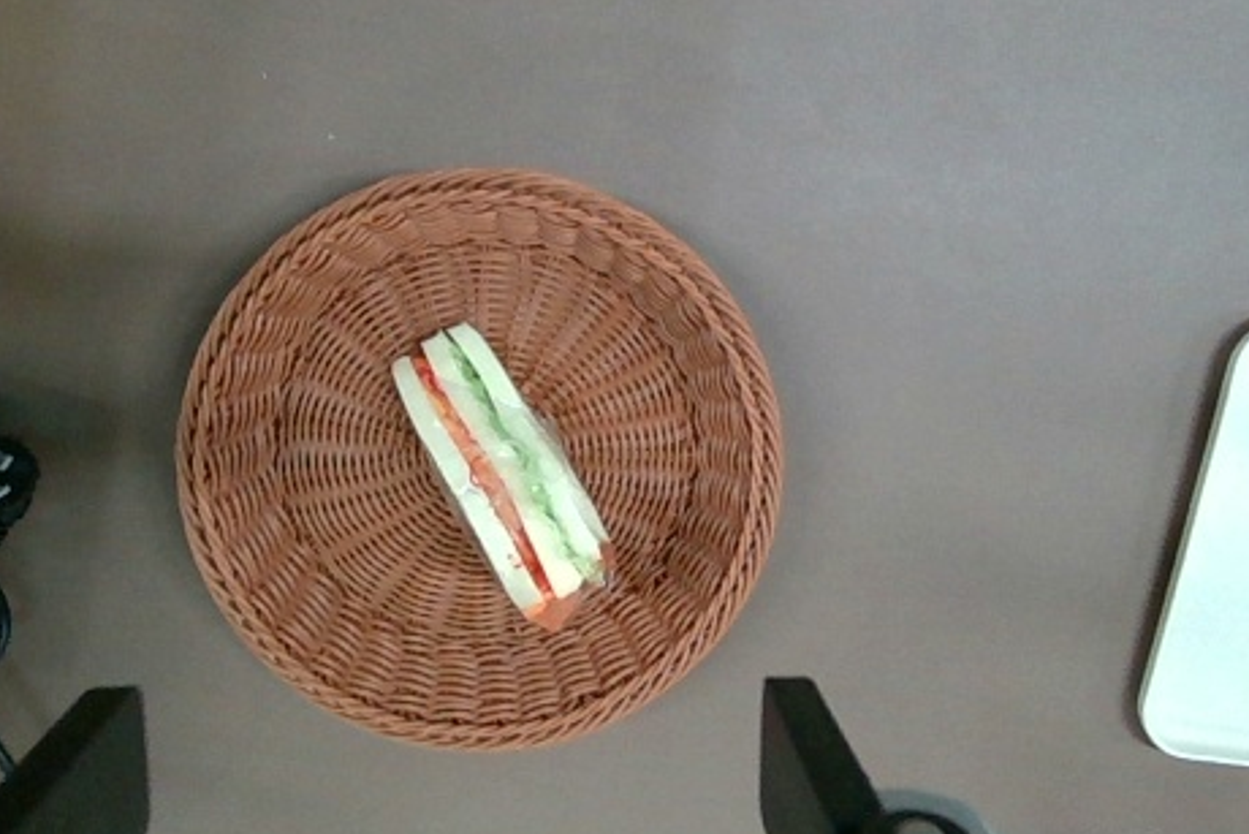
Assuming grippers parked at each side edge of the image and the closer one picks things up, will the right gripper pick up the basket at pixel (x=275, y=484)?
no
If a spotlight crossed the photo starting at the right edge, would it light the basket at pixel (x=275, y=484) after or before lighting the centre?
after
